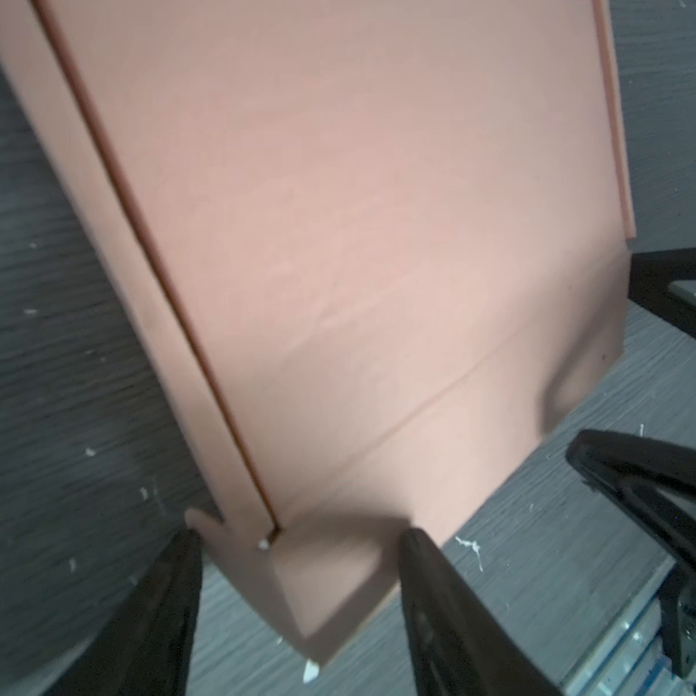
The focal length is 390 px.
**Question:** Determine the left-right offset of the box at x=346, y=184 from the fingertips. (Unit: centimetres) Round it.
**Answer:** 1 centimetre right

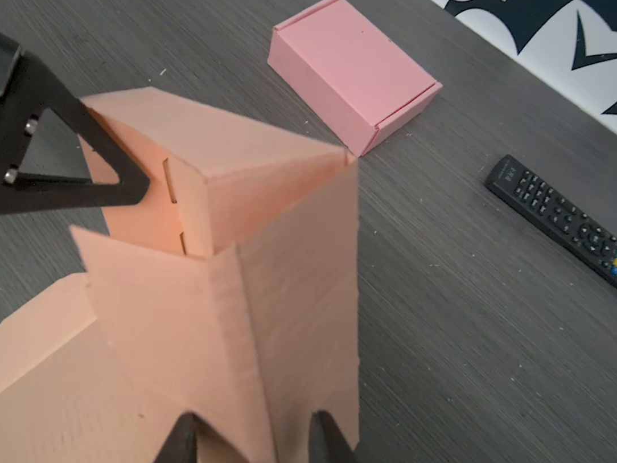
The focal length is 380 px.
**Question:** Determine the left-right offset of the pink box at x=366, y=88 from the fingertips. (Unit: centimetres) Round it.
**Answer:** 11 centimetres right

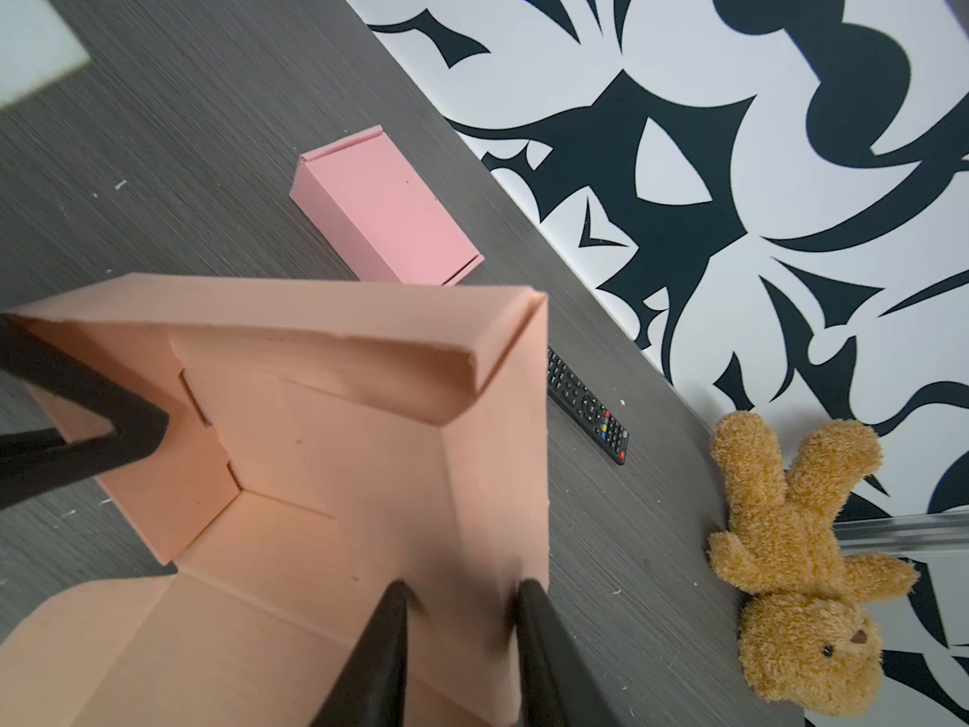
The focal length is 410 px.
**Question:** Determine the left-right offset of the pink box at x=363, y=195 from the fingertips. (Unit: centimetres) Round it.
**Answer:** 8 centimetres left

